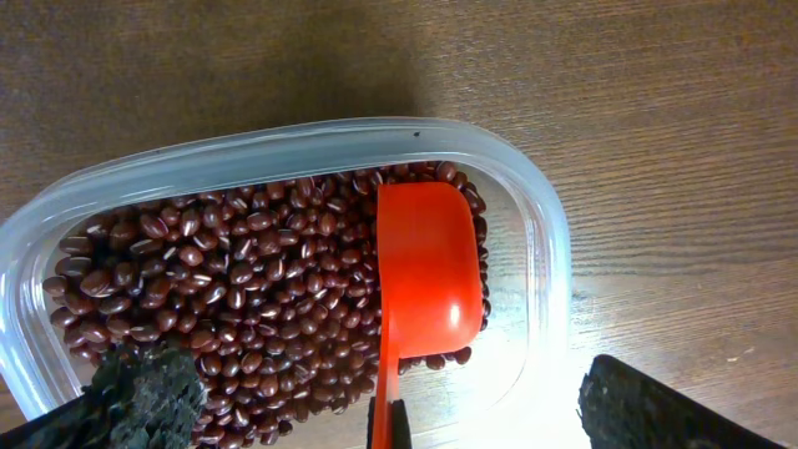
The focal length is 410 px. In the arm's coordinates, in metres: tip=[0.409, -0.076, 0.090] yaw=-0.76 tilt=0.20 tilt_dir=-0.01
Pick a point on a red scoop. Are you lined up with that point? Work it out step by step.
Red scoop: at (425, 270)
Going straight down, the gripper lands at: (375, 281)
Gap right in the image ~ 0.013 m
Gap up in the image ~ 0.012 m
Image right, in the arm's axes = (cos(yaw), sin(yaw)) = (cos(-0.76), sin(-0.76)) = (0.725, -0.689)
Image up, in the arm's axes = (-sin(yaw), cos(yaw)) = (0.689, 0.725)
Move = gap right * image right + gap up * image up = 0.013 * (0.725, -0.689) + 0.012 * (0.689, 0.725) = (0.018, 0.000) m
New position = tip + move = (0.409, -0.076) + (0.018, 0.000) = (0.427, -0.076) m
Distance to move = sqrt(0.018**2 + 0.000**2) = 0.018 m
Lined up (within 0.02 m)? 0.018 < 0.02, so yes
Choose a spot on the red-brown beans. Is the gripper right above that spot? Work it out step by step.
Red-brown beans: at (225, 287)
Going straight down, the gripper lands at: (375, 281)
Gap right in the image ~ -0.049 m
Gap up in the image ~ 0.004 m
Image right, in the arm's axes = (cos(yaw), sin(yaw)) = (cos(-0.76), sin(-0.76)) = (0.725, -0.689)
Image up, in the arm's axes = (-sin(yaw), cos(yaw)) = (0.689, 0.725)
Move = gap right * image right + gap up * image up = -0.049 * (0.725, -0.689) + 0.004 * (0.689, 0.725) = (-0.033, 0.037) m
New position = tip + move = (0.409, -0.076) + (-0.033, 0.037) = (0.376, -0.039) m
Distance to move = sqrt((-0.033)**2 + 0.037**2) = 0.050 m
Lined up (within 0.02 m)? 0.050 >= 0.02, so no
